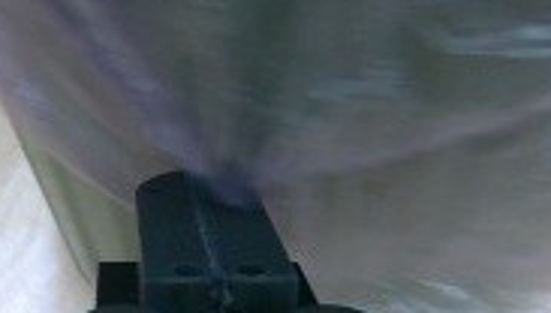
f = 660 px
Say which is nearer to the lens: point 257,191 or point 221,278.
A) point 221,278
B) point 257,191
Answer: A)
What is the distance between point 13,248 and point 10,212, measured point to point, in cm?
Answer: 1.5 cm
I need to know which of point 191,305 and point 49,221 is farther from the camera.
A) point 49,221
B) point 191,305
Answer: A)
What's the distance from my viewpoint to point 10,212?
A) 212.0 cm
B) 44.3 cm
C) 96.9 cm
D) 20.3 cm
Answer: D)
